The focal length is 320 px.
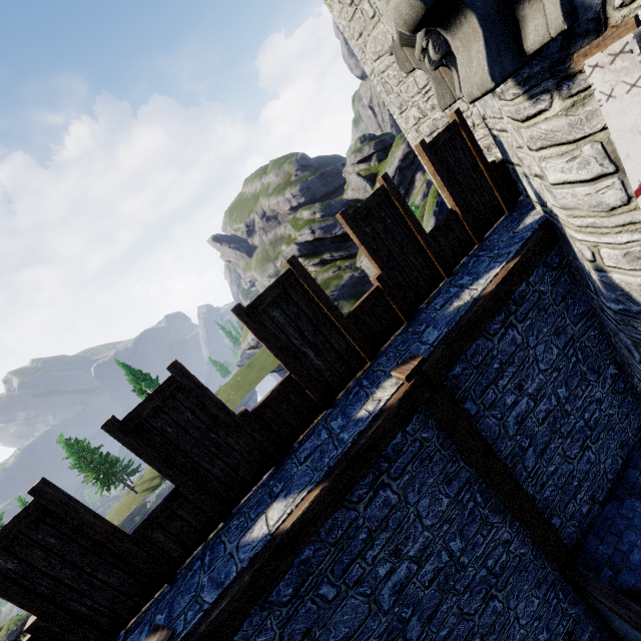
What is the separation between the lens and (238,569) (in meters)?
3.50

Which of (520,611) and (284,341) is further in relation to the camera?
(520,611)

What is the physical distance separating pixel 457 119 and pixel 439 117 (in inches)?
139

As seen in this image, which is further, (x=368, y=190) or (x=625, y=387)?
(x=368, y=190)

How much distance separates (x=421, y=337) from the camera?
4.67 metres

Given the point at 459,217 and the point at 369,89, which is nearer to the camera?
the point at 459,217

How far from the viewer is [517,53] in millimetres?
2859

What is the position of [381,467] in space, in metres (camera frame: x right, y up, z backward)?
(0.77, -1.88, -4.10)

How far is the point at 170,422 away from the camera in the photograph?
13.3ft

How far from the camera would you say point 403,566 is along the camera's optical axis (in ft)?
14.1

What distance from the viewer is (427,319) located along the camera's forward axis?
4.93m

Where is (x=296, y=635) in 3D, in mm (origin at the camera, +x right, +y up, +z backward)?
(-278, -3716, -3781)

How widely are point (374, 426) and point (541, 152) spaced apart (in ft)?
12.1

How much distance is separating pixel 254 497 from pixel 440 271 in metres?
4.53

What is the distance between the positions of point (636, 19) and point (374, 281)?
348 cm

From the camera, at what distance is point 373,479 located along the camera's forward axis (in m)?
4.06

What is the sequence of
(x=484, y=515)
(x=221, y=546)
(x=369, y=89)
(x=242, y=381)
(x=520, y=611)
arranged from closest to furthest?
(x=221, y=546) < (x=484, y=515) < (x=520, y=611) < (x=242, y=381) < (x=369, y=89)

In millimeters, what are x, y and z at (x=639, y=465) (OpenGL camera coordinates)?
(5991, -2718, -6020)

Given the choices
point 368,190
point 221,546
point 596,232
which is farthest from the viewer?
point 368,190

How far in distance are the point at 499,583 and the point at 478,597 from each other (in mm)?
444

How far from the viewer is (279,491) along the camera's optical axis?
4.07 metres

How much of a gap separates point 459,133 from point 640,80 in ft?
11.3

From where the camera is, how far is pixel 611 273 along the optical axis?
396 centimetres
